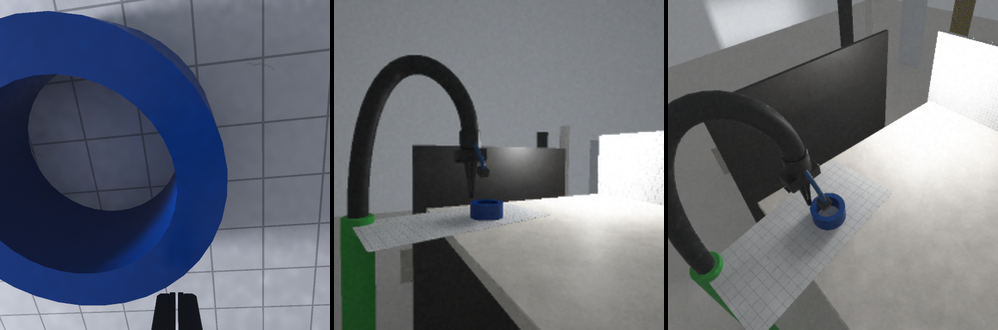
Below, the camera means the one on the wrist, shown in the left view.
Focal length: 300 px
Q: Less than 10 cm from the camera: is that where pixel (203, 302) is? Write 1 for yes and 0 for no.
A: 0
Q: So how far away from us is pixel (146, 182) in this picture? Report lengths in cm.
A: around 15.6 cm
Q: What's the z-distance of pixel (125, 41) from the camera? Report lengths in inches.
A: around 3.4 in
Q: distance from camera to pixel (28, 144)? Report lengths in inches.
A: around 5.9 in
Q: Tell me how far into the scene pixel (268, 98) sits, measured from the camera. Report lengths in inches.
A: around 5.4 in
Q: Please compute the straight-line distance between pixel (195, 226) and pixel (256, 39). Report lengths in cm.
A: around 8.2 cm
